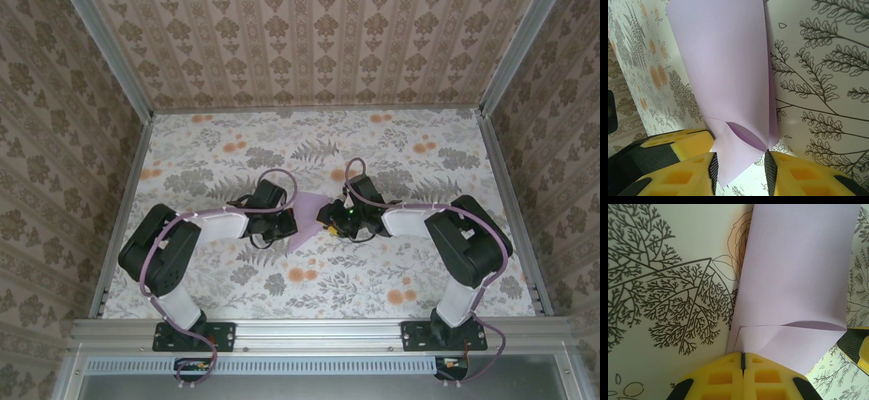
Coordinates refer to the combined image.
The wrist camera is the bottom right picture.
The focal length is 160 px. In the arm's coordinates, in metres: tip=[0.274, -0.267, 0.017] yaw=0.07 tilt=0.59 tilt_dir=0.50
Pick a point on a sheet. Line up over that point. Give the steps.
Sheet: at (800, 273)
Where the gripper would land: (742, 359)
Error right in the picture ≈ 0.043 m
Error up in the picture ≈ 0.049 m
Picture right, in the arm's axes = (cos(yaw), sin(yaw)) = (cos(0.07), sin(0.07)) = (0.998, 0.070)
Picture up, in the arm's axes = (-sin(yaw), cos(yaw)) = (-0.070, 0.998)
Move = error right · picture right + error up · picture up = 0.043 · (0.998, 0.070) + 0.049 · (-0.070, 0.998) = (0.039, 0.052) m
Target = tip + move = (0.274, -0.267) + (0.039, 0.052) = (0.313, -0.215) m
Length of the move = √(0.039² + 0.052²) = 0.065 m
Lined up before moving (within 0.02 m)? 0.065 ≥ 0.02, so no
